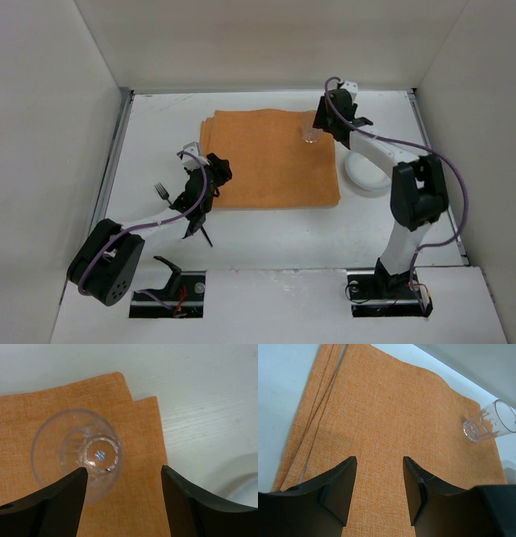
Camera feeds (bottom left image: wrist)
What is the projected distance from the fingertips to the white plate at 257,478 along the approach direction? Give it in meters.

~0.037 m.

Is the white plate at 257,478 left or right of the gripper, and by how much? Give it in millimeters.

166 mm right.

